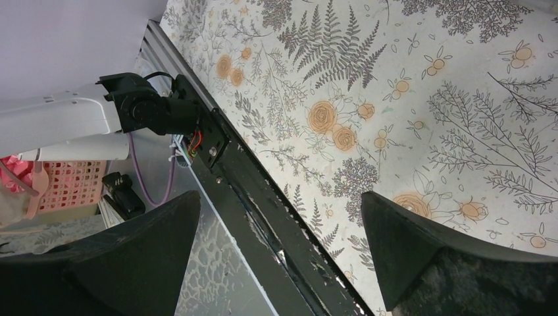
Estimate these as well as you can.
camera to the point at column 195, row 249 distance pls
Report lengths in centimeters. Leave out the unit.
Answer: 52.7
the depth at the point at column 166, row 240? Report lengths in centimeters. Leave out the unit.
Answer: 10.8
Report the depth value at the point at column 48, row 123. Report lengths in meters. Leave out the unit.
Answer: 0.351
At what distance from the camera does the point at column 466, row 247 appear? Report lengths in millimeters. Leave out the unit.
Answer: 74
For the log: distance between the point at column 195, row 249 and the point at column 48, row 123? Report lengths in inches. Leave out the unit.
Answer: 12.0
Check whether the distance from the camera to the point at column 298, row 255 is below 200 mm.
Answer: No
